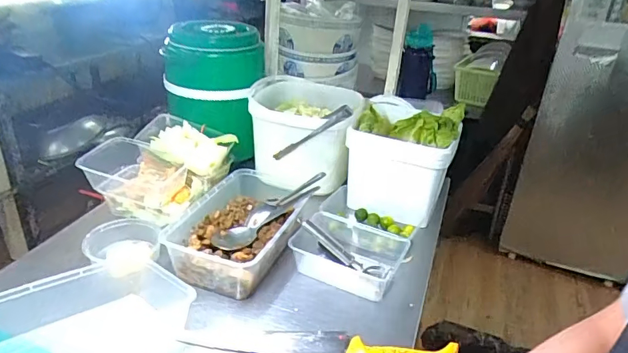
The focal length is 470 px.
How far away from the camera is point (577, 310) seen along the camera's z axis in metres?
1.816

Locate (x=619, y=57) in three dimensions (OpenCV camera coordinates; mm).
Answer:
(1061, -414, 1605)

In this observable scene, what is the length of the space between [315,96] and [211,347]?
0.605 m

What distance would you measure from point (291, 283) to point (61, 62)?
205.8cm

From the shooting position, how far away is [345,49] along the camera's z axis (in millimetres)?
1031

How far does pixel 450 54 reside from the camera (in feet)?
7.241

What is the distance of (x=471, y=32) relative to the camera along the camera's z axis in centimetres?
222.7

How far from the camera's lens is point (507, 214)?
211.0cm

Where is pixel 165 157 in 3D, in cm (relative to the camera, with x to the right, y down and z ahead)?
(-28.0, -3.6, 88.6)

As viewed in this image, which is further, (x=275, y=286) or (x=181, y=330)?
(x=275, y=286)

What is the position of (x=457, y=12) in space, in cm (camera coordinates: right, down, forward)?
(62.8, -72.1, 203.1)

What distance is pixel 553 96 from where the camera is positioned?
1.768m

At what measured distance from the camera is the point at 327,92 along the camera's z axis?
3.343ft

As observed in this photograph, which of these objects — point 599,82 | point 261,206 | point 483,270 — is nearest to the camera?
point 261,206

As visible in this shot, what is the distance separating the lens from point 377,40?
7.014ft

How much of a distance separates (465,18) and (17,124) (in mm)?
1953

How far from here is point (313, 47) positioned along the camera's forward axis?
106.2 cm

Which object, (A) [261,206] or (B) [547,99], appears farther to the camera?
(B) [547,99]

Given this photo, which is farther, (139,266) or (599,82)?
(599,82)

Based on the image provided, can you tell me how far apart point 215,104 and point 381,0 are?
4.031ft

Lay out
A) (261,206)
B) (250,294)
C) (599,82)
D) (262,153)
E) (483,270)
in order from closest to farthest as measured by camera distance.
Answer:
1. (250,294)
2. (261,206)
3. (262,153)
4. (599,82)
5. (483,270)

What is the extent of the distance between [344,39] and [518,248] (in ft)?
5.197
